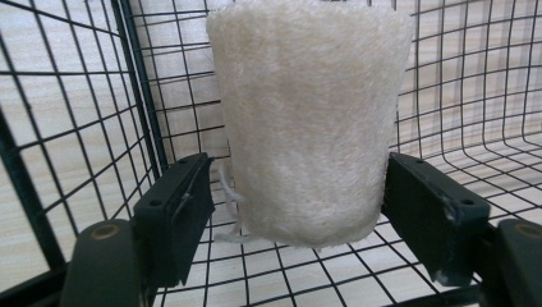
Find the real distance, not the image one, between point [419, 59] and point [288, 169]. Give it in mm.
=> From point [419, 59] to point [288, 169] it is 116 millimeters.
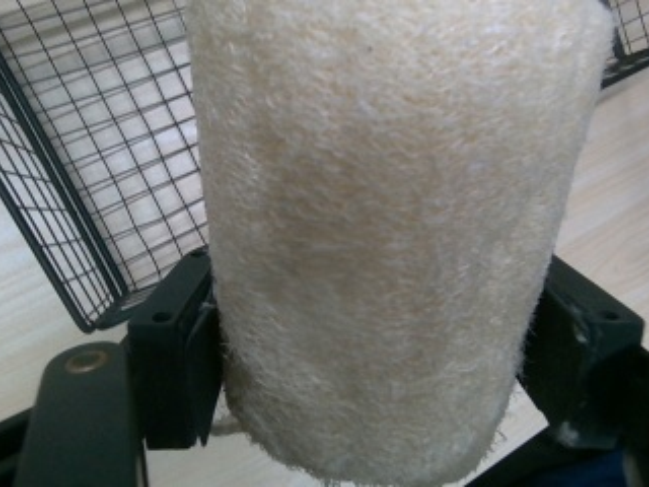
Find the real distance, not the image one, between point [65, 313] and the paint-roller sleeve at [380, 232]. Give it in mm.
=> From point [65, 313] to the paint-roller sleeve at [380, 232] it is 209 millimeters.
